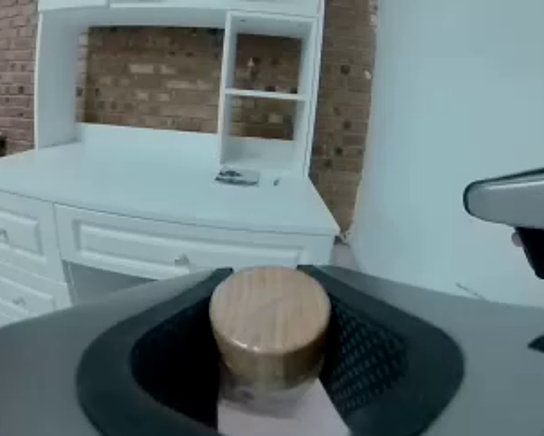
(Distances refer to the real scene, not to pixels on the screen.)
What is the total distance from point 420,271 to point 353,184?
1.830ft

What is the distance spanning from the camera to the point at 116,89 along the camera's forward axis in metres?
0.985

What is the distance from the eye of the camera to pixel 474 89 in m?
0.493

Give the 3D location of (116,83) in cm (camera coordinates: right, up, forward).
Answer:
(-68.8, 55.6, 97.5)

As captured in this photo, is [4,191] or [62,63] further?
[62,63]

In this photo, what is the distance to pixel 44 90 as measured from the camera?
2.407 ft

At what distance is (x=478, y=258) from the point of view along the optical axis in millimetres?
530

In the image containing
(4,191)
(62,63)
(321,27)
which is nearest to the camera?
(4,191)

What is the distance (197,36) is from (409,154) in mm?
932

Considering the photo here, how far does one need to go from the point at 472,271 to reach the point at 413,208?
0.291 m

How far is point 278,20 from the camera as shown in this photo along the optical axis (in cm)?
67.5

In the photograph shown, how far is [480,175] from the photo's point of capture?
20.25 inches

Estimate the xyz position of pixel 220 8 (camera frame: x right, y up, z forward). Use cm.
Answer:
(-15.1, 61.2, 63.4)

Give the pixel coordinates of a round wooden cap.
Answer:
(269,328)

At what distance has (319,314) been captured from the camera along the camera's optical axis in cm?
8.6

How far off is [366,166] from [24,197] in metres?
1.200

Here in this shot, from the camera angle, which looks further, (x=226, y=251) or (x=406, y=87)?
(x=406, y=87)

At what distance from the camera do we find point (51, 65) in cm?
72.2
